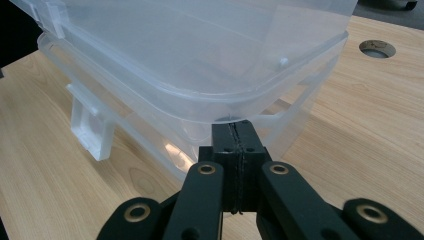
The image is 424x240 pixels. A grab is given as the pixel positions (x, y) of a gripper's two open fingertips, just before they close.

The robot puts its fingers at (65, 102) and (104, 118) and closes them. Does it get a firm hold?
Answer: No

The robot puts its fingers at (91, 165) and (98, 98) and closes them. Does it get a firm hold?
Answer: No

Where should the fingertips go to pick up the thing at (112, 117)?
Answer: [[67, 136], [120, 96]]

